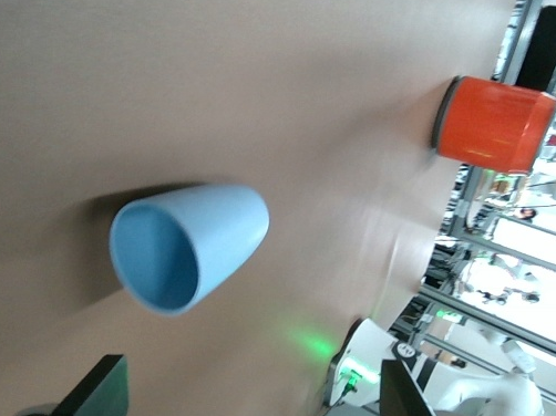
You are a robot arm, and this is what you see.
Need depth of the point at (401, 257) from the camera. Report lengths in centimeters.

107.1 cm or so.

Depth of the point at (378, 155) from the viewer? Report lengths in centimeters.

Its depth is about 68.1 cm.

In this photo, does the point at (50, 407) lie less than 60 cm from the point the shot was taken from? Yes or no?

Yes

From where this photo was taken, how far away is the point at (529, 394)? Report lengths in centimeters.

It's 83.6 cm away.

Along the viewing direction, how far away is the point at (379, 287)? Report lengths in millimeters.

That's 989 mm.

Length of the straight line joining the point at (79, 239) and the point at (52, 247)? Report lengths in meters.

Roughly 0.017 m.

